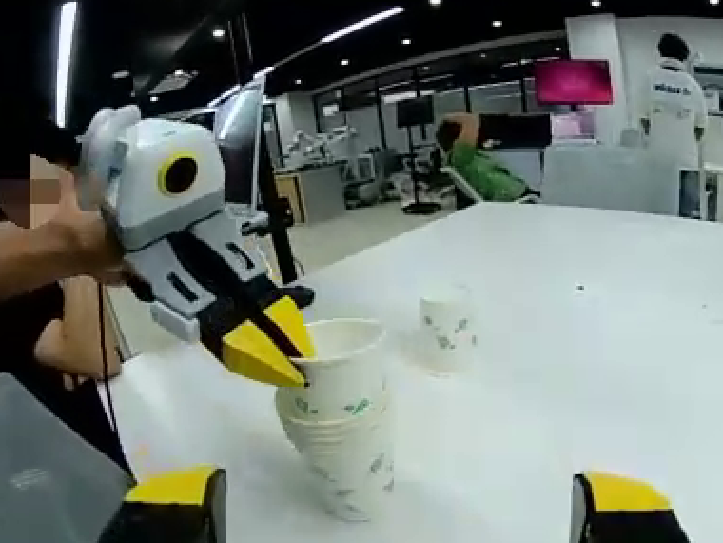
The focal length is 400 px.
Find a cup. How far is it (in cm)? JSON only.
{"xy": [446, 311], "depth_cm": 40.4}
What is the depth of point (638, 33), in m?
3.462
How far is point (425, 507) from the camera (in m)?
0.261
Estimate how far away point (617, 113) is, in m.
3.928
